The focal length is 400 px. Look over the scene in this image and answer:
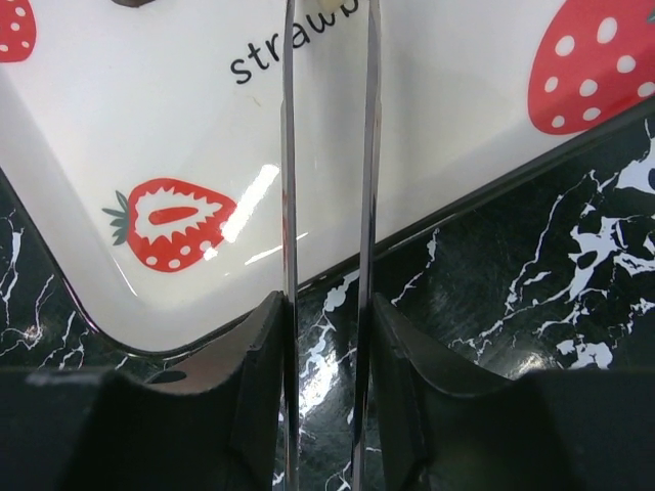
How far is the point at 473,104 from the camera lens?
17.1 centimetres

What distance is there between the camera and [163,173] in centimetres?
19.3

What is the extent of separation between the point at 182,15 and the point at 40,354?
0.638 ft

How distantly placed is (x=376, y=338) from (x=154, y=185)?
0.136m

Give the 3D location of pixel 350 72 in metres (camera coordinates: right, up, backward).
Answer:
(0.008, 0.079, -0.177)

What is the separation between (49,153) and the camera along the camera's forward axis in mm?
199

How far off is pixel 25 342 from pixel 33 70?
144mm

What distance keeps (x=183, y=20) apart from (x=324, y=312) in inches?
5.96

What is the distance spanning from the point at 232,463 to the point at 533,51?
0.607ft

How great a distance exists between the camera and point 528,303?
0.184 metres

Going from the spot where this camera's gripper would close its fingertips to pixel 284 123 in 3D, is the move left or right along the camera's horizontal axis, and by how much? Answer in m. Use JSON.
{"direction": "left", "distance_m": 0.020}

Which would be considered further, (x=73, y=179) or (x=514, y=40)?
(x=73, y=179)

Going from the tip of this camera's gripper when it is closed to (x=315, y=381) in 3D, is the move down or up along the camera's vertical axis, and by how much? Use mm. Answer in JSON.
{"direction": "down", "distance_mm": 47}

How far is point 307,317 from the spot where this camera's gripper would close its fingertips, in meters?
0.052

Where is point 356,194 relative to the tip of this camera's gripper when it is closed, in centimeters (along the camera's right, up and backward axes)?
(1.3, 4.4, -3.3)

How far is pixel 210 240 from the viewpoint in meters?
0.194

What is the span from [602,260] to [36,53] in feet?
0.931

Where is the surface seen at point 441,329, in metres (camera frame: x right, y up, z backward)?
(0.052, -0.038, -0.191)

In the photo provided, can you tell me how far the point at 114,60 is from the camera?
18.9 cm

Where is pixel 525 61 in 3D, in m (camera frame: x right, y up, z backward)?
(0.082, 0.079, -0.167)

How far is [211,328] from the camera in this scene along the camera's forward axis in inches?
7.52

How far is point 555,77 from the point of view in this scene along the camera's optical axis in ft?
0.544

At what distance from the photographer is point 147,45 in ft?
0.611
